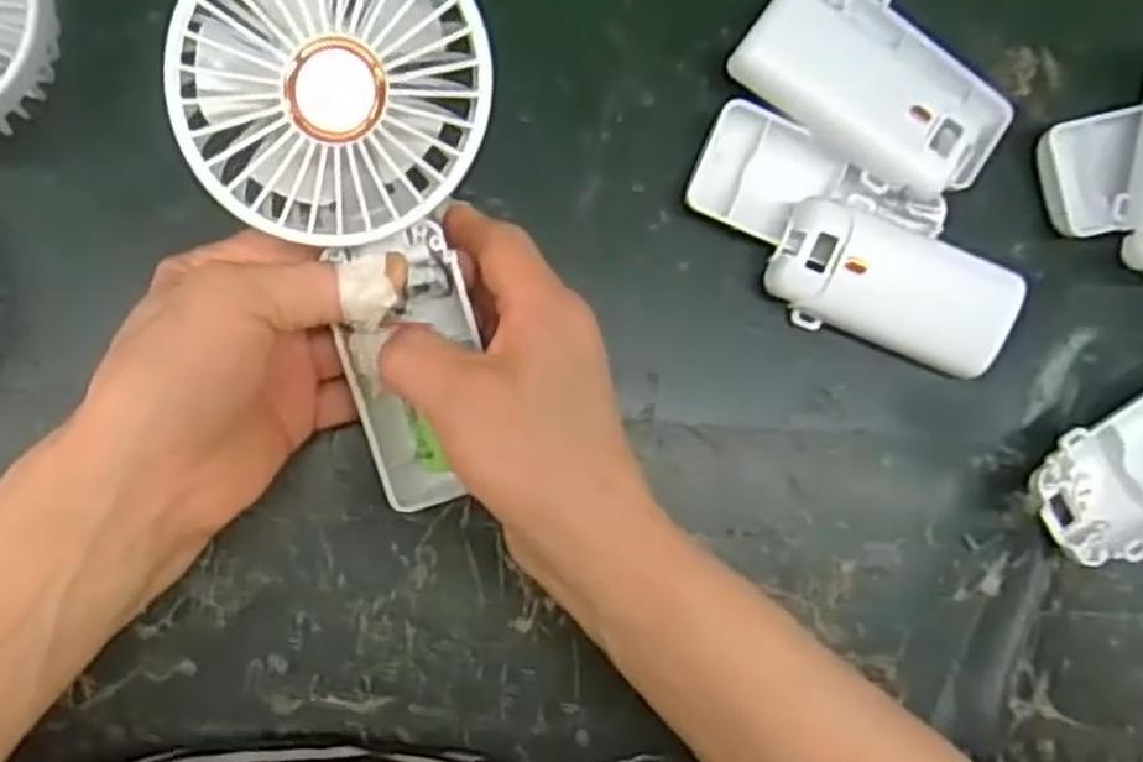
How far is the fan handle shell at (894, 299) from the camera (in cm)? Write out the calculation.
Edges: (779, 241), (1005, 342)
True size ≈ 9.3 cm
Size in pixels = √((1005 - 779)² + (342 - 241)²) = 248 px
Focal length ≈ 980 px
Depth = focal length · true size / size in pixels = 980 · 9.3 / 248 = 36.8 cm
